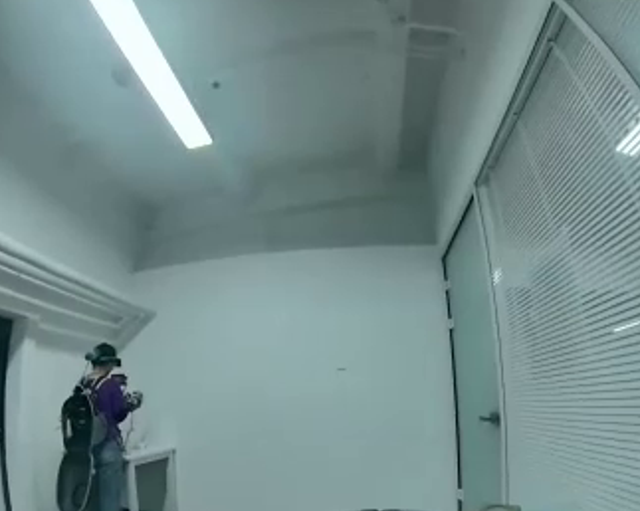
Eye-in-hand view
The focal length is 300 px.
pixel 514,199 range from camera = 1218 mm
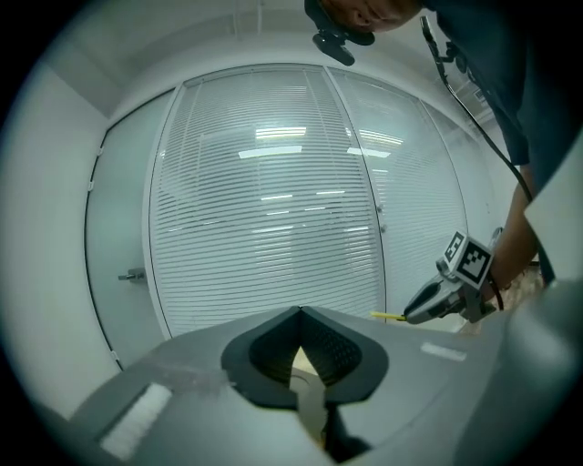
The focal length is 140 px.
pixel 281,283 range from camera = 541 mm
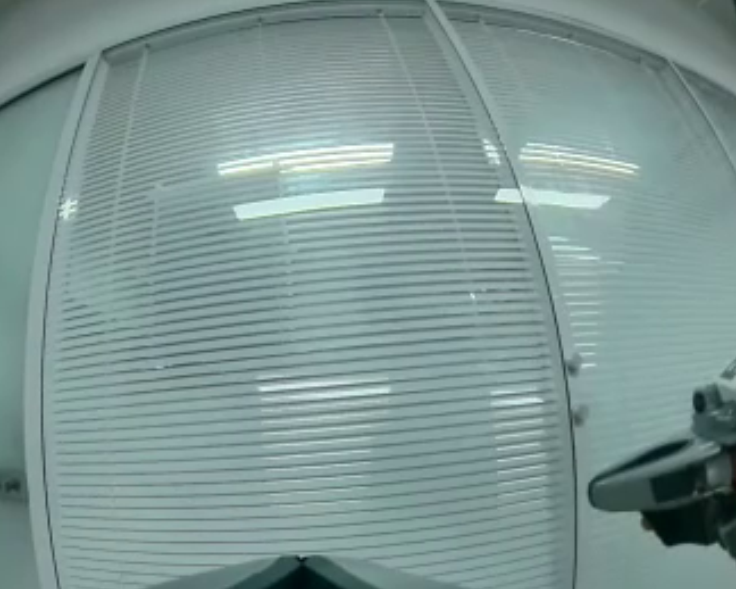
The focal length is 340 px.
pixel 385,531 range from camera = 523 mm
